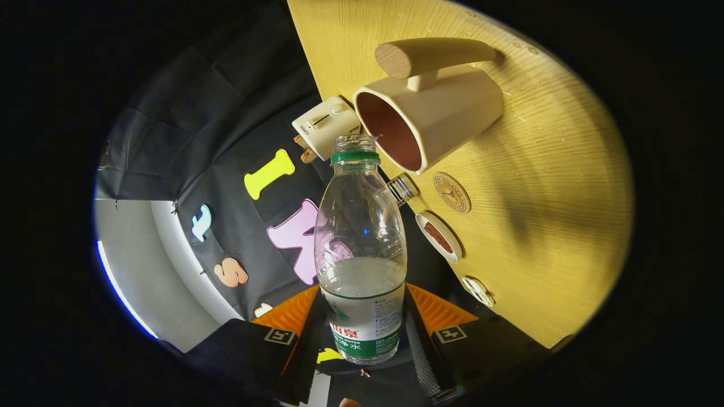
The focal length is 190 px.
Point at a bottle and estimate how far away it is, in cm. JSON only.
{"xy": [360, 249], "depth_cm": 10.0}
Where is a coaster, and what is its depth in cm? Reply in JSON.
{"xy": [452, 193], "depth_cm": 34.3}
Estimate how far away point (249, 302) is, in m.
0.803
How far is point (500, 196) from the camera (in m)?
0.228
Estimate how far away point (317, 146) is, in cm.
42.4
